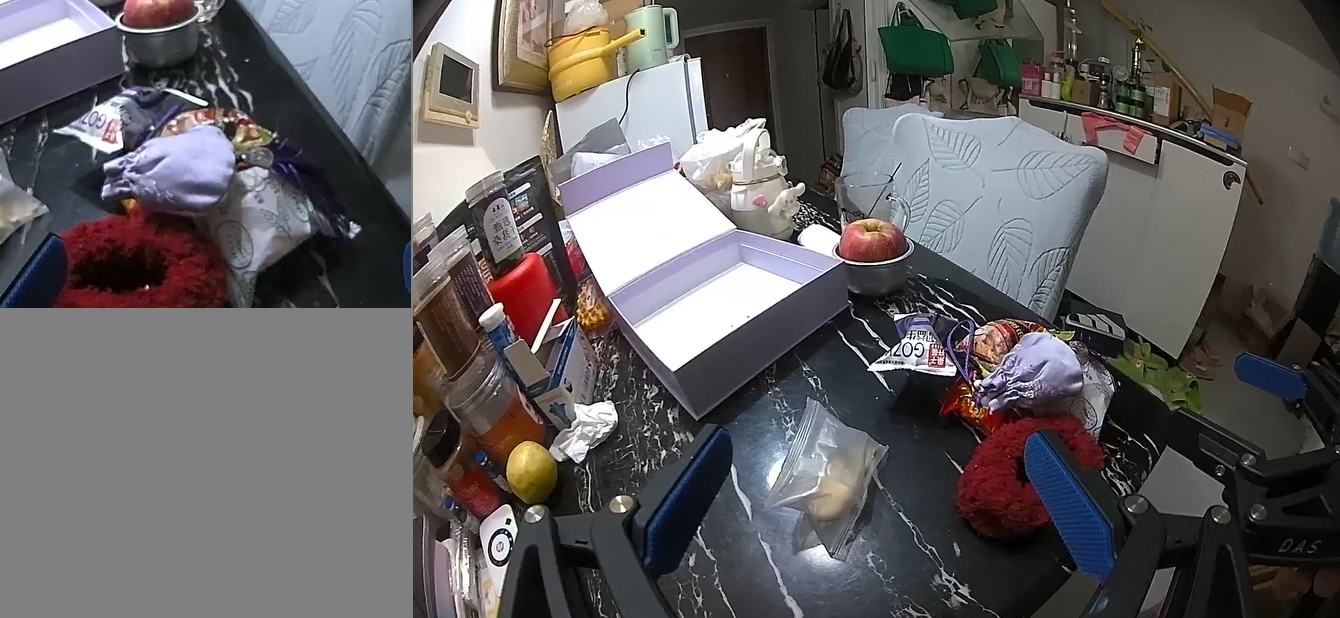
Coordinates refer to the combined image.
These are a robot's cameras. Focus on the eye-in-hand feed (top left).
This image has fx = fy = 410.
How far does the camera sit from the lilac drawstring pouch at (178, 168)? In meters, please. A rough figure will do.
0.21
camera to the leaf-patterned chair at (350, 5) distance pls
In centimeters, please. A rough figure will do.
52
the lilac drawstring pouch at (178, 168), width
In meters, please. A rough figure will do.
0.05
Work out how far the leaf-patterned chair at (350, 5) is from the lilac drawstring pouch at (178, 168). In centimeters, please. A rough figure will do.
39
